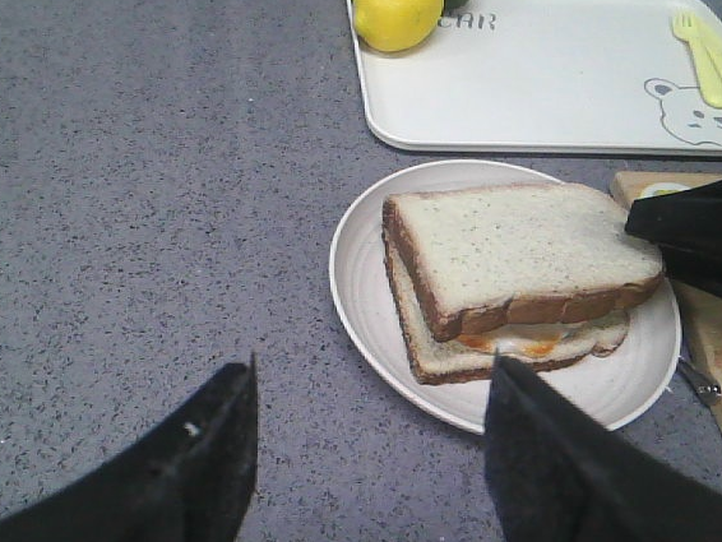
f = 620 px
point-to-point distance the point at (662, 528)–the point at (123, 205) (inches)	14.7
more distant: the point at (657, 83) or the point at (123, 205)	point at (657, 83)
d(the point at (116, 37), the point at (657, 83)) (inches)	18.1
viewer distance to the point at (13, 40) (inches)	19.1
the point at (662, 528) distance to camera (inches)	2.6
